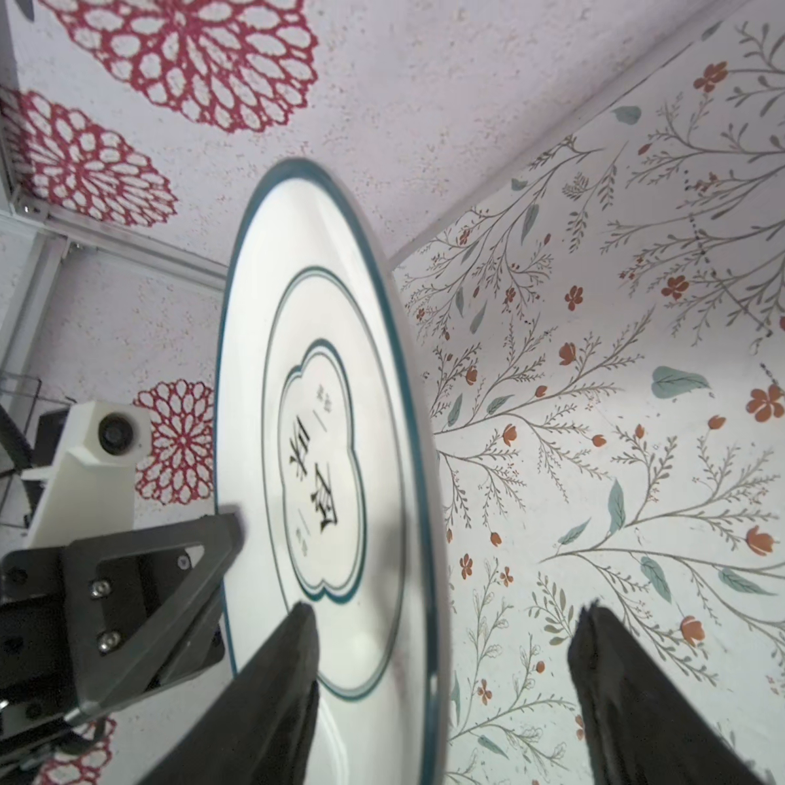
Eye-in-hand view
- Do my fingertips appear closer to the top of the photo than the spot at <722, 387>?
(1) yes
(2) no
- 2
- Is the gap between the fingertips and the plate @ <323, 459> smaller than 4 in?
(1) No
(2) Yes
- 2
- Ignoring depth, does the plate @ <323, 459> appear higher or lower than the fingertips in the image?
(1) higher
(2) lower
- 1
